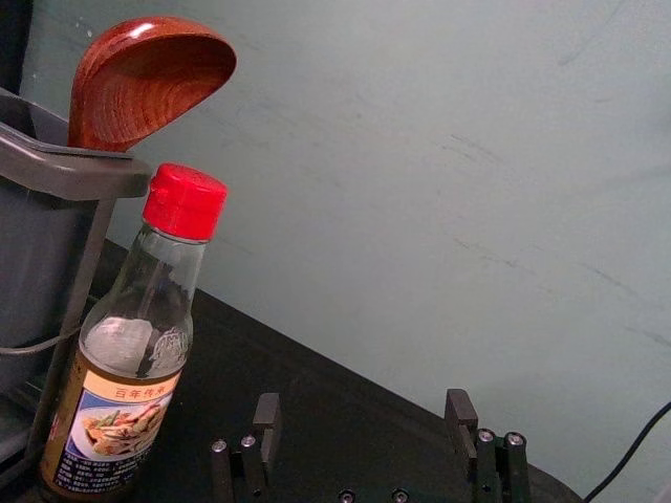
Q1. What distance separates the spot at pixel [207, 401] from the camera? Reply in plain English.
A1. The distance between the lens and the spot at pixel [207, 401] is 36.0 cm.

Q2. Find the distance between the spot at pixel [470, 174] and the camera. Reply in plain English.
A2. The distance from the camera to the spot at pixel [470, 174] is 64.3 cm.

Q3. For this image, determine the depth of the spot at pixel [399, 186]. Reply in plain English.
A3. The estimated depth of the spot at pixel [399, 186] from the camera is 67.0 cm.

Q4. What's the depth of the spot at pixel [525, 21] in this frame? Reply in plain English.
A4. The z-distance from the camera to the spot at pixel [525, 21] is 58.3 cm.

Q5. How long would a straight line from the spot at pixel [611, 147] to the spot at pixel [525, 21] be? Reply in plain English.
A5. As the crow flies, the spot at pixel [611, 147] to the spot at pixel [525, 21] is 21.9 cm.

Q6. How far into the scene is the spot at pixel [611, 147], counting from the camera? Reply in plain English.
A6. As far as I can tell, the spot at pixel [611, 147] is 59.2 cm from the camera.

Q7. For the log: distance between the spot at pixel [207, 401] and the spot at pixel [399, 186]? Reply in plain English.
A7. The spot at pixel [207, 401] and the spot at pixel [399, 186] sit about 44.8 cm from each other.

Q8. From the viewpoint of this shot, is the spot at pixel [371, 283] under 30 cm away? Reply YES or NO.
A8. NO

